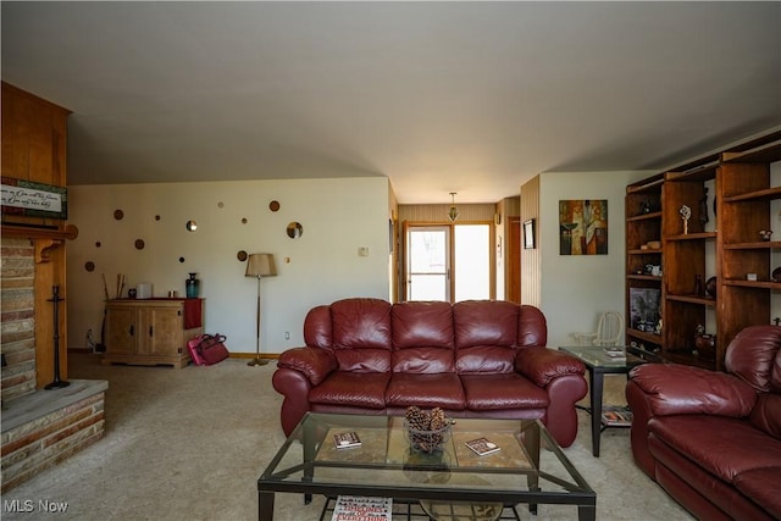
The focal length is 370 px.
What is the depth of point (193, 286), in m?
5.05
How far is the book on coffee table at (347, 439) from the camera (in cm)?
188.4
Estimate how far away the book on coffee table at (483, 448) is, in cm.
180.4
